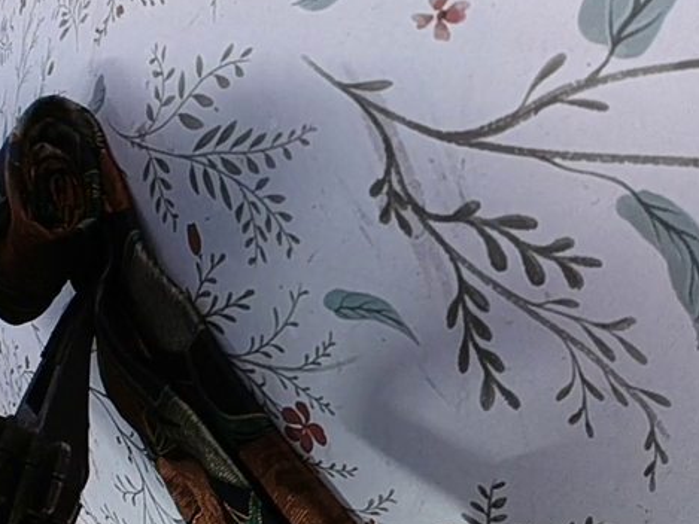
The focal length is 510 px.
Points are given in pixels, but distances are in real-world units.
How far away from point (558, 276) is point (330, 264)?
0.051 meters

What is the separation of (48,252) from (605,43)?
170 millimetres

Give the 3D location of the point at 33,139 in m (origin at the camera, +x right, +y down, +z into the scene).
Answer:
(-0.113, -0.045, 0.155)

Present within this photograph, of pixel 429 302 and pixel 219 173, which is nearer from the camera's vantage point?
pixel 429 302

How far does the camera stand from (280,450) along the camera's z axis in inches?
5.12

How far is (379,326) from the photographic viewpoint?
10.8 cm

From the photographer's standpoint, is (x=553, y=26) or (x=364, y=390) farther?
(x=364, y=390)

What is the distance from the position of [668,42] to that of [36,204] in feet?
0.596

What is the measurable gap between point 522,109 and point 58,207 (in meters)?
0.151

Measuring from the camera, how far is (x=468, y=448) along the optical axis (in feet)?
0.321

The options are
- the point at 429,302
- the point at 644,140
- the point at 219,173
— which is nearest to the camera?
the point at 644,140

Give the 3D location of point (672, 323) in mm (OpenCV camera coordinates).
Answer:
(53, 10, 72)

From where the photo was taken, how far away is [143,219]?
162 millimetres

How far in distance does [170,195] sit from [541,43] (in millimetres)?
115

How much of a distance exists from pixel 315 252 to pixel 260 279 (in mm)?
21

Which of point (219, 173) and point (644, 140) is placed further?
point (219, 173)

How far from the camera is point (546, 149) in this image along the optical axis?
83 mm

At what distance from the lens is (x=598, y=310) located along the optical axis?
0.080 meters

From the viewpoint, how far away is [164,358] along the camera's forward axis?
150mm

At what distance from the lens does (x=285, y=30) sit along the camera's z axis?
4.55 inches

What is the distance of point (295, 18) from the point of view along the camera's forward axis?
113mm

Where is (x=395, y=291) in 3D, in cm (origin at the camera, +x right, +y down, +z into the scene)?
(1.0, 0.6, 10.5)

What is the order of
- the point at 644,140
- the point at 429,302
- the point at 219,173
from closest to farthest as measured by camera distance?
the point at 644,140, the point at 429,302, the point at 219,173
